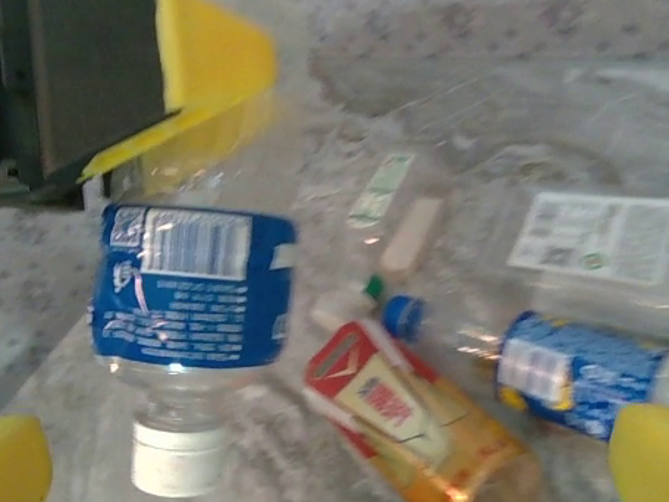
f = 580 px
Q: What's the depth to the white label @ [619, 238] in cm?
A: 33.1 cm
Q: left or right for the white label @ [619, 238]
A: right
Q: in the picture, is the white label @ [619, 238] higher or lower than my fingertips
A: higher
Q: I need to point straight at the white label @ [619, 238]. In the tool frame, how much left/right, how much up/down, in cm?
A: right 17.2 cm and down 7.9 cm
